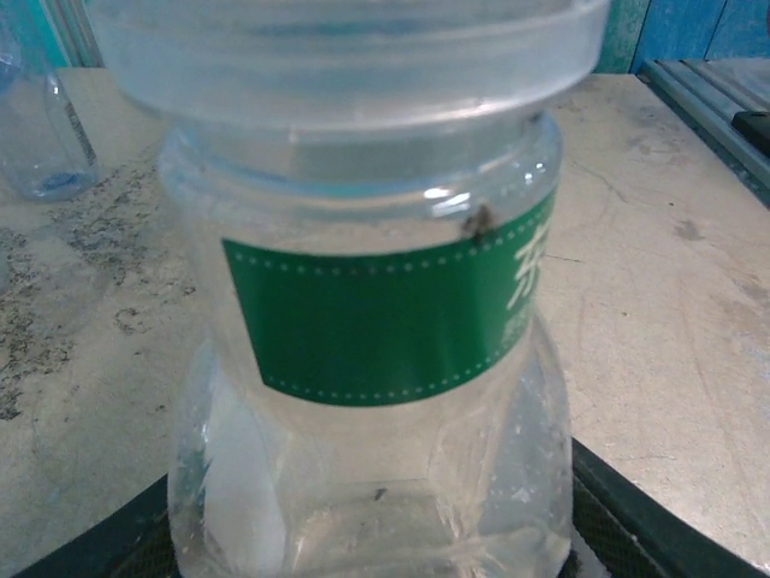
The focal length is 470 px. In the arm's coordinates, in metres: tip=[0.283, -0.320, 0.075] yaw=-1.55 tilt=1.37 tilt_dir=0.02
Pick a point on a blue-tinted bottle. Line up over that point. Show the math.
Blue-tinted bottle: pixel (36, 133)
Going straight down, the gripper lands: below the image
Error right in the image: about -0.223 m
Error up in the image: about 0.239 m
Image right, in the arm's axes = (cos(yaw), sin(yaw)) = (cos(-1.55), sin(-1.55)) = (0.021, -1.000)
Image up, in the arm's axes = (-sin(yaw), cos(yaw)) = (1.000, 0.021)
Move = error right * image right + error up * image up = -0.223 * (0.021, -1.000) + 0.239 * (1.000, 0.021) = (0.234, 0.228) m
Goal = tip + move = (0.283, -0.320) + (0.234, 0.228) = (0.517, -0.092) m
Length of the move = sqrt(0.234^2 + 0.228^2) = 0.327 m
Lined up before moving (within 0.02 m)? 0.327 >= 0.02, so no
